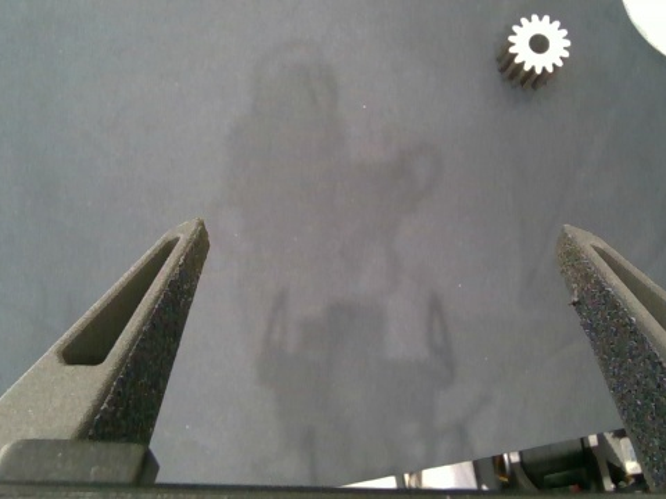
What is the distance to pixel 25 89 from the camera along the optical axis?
13.21 inches

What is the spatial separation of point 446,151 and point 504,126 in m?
0.047

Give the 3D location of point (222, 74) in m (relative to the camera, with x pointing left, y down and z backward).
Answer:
(0.081, -0.130, -0.334)

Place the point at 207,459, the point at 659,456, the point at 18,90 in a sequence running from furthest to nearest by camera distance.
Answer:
the point at 18,90
the point at 207,459
the point at 659,456

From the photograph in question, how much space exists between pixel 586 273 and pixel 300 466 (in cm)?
26.4

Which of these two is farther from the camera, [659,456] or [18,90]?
[18,90]

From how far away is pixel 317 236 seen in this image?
1.065 feet

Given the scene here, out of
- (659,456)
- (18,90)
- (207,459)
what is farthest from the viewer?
(18,90)

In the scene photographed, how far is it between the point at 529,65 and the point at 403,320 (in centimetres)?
19.7

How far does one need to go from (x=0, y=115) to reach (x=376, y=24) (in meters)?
0.286

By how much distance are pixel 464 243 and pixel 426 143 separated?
0.256 feet

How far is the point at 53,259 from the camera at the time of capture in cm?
32.5

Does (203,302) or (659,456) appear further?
(203,302)

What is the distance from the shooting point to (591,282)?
0.341 ft

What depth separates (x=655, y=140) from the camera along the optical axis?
32.4 cm

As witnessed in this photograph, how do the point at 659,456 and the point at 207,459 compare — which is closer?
the point at 659,456

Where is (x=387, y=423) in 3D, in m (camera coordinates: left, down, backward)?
(-0.039, 0.122, -0.313)

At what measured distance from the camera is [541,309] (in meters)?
0.317

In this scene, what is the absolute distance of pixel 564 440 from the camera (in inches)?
12.17

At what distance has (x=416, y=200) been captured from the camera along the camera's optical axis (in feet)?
1.067

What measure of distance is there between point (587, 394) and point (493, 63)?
250 millimetres

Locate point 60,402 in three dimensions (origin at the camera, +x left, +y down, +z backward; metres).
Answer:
(0.042, 0.024, -0.070)

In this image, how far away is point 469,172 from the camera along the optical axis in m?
0.326
